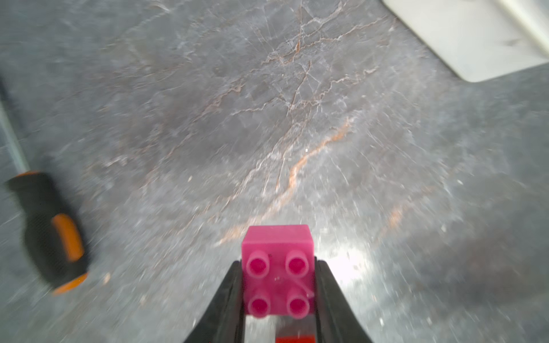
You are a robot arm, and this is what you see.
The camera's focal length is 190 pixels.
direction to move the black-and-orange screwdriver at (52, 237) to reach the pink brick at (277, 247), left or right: right
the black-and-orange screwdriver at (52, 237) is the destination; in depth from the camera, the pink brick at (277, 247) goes farther
